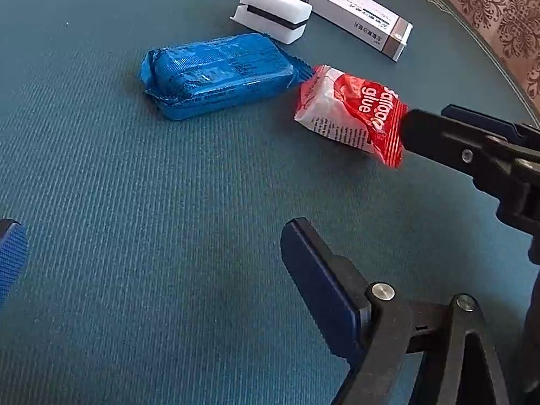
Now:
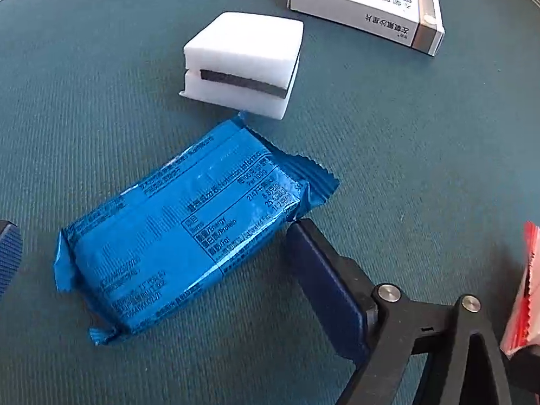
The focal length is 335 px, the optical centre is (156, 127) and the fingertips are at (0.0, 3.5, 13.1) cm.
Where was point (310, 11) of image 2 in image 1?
[319, 11]
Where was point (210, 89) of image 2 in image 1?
[250, 18]
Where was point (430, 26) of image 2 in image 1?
[397, 39]
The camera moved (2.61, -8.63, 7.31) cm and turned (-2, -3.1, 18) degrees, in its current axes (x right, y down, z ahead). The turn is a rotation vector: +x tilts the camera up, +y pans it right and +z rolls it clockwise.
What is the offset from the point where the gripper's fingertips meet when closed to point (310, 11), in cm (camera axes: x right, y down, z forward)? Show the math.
Same point in image 1: (319, 11)
Lens distortion: too large to triangulate
Depth ≈ 18.3 cm
Right of the camera ≈ 9.6 cm
Down from the camera ≈ -7.2 cm
From the fingertips = (right, down, depth) - fingertips = (9.6, -7.2, 18.3) - (0.0, 3.5, 13.1) = (9.6, -10.7, 5.2) cm
Between the fingers? no
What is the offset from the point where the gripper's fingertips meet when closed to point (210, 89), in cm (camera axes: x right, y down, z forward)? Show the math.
Same point in image 1: (250, 18)
Lens distortion: too large to triangulate
Depth ≈ 13.9 cm
Right of the camera = (x - centre x) · depth / focal length = (210 - 156) · 13.9 / 335 = 2.2 cm
Down from the camera = (y - centre y) · depth / focal length = (89 - 127) · 13.9 / 335 = -1.6 cm
From the fingertips = (right, down, depth) - fingertips = (2.2, -1.6, 13.9) - (0.0, 3.5, 13.1) = (2.2, -5.1, 0.8) cm
Between the fingers? no
